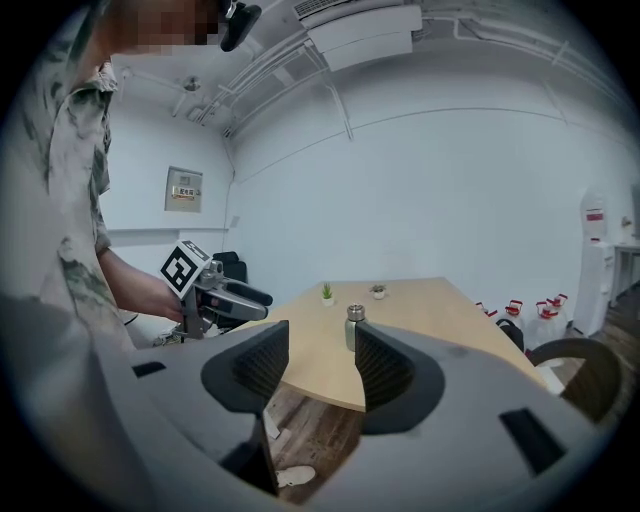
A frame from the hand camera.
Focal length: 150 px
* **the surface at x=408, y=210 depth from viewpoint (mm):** 1105
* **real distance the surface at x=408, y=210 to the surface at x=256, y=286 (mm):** 2010
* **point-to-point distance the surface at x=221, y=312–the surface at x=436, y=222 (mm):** 1379
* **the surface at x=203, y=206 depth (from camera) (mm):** 1744
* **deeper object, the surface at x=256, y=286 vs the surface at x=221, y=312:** surface at x=256, y=286
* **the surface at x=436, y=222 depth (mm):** 1010
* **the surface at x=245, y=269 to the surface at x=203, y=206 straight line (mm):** 1083
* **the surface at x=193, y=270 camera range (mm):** 189
